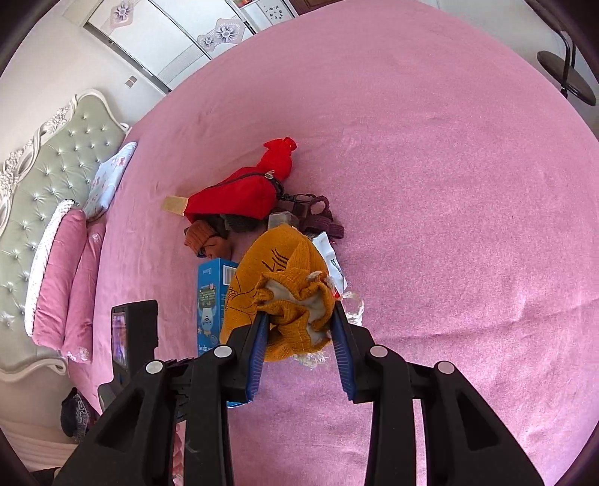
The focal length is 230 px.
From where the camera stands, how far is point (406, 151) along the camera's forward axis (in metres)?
0.264

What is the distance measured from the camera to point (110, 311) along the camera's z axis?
54.1 cm

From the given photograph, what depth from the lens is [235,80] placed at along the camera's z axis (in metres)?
0.632

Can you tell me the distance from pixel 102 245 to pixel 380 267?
3.619 feet

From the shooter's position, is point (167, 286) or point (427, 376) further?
point (167, 286)

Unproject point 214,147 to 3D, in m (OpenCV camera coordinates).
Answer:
(-0.202, -0.230, 0.488)

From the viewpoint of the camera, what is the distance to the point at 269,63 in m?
0.573

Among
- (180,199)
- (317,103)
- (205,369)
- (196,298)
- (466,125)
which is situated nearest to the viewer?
(205,369)

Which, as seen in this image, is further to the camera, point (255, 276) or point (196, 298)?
point (196, 298)

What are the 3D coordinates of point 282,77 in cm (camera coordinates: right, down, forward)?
(-4.3, -43.2, 48.6)

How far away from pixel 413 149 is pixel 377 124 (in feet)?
0.250

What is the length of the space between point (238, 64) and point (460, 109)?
0.871 meters

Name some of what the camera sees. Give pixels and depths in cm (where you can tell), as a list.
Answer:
- white wrapper (331, 261)
- headboard (48, 157)
- mustard knit hat (284, 283): 10.5 cm
- pink bedspread (449, 186): 22.3 cm
- red pouch (243, 194): 28.1 cm

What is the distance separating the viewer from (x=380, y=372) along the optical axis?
6.4cm

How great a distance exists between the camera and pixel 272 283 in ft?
0.359

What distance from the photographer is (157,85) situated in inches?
68.82

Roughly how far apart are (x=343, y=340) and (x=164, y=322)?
42.1 centimetres

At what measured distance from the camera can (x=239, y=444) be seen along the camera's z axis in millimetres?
221
